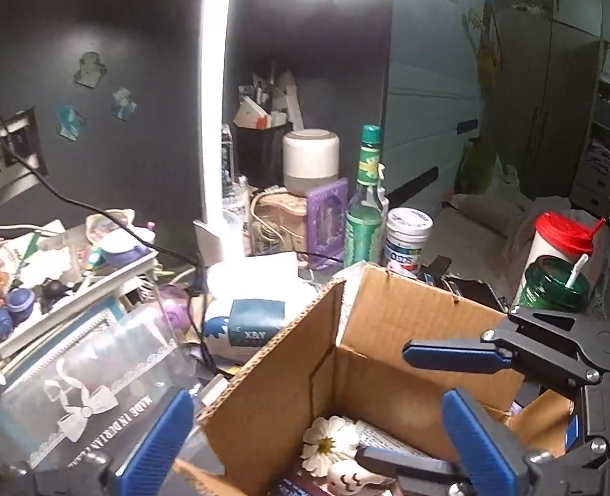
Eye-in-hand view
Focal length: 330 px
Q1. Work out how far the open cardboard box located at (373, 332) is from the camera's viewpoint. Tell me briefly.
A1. 9.5 inches from the camera.

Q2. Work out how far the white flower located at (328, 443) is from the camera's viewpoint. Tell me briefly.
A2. 9.6 inches from the camera.

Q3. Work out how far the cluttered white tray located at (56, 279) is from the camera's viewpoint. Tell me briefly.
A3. 9.6 inches from the camera.

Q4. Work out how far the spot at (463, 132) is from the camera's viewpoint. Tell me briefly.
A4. 51.5 inches from the camera.

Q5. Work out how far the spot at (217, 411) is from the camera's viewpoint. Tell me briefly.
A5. 5.3 inches from the camera.

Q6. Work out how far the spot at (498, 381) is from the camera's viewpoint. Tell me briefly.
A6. 7.6 inches from the camera.

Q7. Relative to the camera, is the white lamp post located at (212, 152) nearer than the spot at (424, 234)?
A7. Yes

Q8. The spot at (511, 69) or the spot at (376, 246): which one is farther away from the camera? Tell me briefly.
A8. Farther: the spot at (511, 69)

